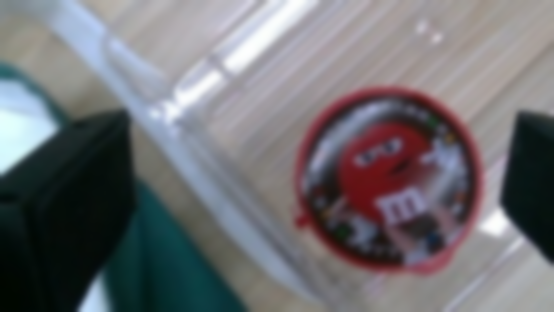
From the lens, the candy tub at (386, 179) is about 15 cm away.
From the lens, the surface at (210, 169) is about 24 cm away.
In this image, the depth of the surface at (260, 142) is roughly 24 cm.
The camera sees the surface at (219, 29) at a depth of 25 cm.
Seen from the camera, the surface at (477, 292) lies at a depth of 22 cm.
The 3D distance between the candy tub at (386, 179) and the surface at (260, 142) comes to 10 cm.
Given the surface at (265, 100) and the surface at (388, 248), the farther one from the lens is the surface at (265, 100).
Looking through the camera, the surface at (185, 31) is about 25 cm away.
